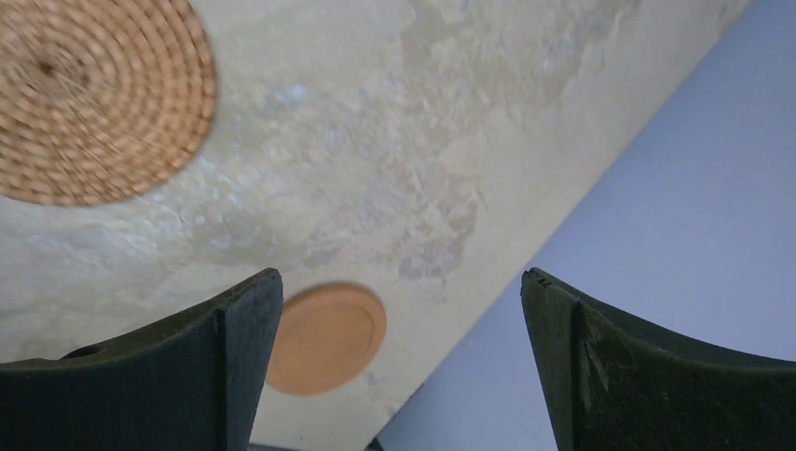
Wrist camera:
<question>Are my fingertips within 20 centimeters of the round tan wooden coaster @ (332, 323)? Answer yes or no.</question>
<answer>Yes</answer>
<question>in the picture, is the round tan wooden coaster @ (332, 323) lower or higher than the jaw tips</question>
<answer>Lower</answer>
